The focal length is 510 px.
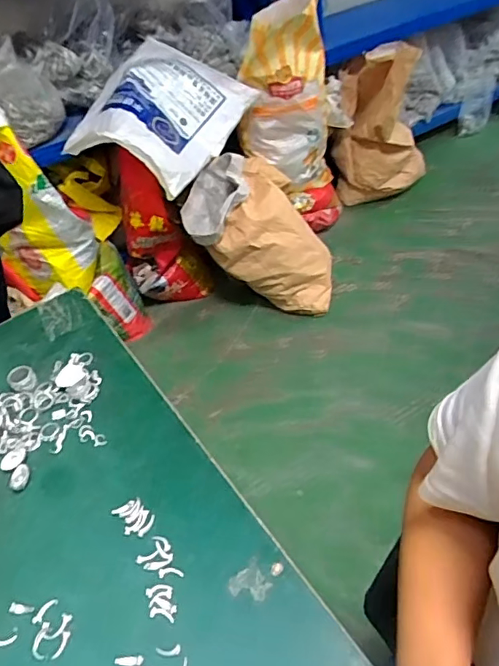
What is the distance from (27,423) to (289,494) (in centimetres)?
81.2

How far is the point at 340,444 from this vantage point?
1.33 meters

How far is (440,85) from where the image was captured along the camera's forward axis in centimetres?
230.2

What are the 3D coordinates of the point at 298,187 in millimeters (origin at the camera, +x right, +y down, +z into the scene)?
(184, -553, 1931)

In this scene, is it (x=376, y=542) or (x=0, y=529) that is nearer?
(x=0, y=529)

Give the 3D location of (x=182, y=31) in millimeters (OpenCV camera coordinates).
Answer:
(-242, -1081, 1827)

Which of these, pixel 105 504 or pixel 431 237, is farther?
pixel 431 237

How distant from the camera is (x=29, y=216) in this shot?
1393 millimetres

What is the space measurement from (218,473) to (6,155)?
3.724ft

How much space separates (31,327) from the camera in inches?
26.63

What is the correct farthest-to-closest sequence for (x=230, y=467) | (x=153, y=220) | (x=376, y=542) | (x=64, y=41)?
(x=64, y=41)
(x=153, y=220)
(x=230, y=467)
(x=376, y=542)

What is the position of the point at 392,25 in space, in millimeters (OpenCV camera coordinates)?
(548, -1178, 1952)

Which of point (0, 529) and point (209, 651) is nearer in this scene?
point (209, 651)

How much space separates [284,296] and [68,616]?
133.7 cm

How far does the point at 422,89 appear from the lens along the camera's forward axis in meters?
2.25

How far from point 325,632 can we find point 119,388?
0.32 m

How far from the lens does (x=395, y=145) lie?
6.509ft

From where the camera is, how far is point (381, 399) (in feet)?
4.63

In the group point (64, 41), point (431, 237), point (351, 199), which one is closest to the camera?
point (64, 41)

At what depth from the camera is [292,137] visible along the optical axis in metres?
1.83

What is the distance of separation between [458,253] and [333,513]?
1131 millimetres

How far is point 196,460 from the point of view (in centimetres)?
49.6

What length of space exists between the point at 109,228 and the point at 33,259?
0.41 meters
